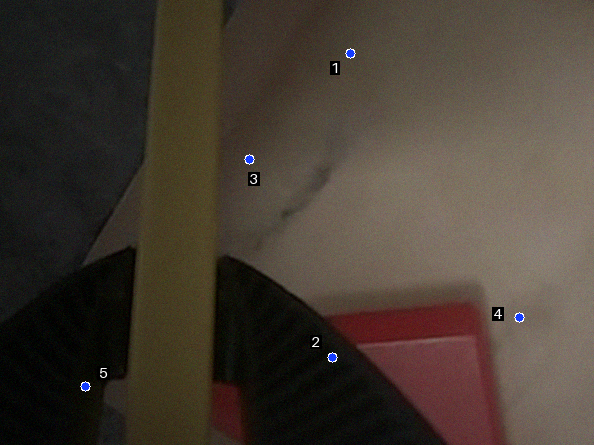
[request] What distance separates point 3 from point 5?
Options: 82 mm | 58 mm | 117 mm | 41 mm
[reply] 58 mm
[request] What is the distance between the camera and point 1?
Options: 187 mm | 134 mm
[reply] 134 mm
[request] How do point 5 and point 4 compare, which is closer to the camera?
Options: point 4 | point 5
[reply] point 5
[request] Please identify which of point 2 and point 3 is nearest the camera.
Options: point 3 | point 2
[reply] point 2
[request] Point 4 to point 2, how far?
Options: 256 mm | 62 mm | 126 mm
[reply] 62 mm
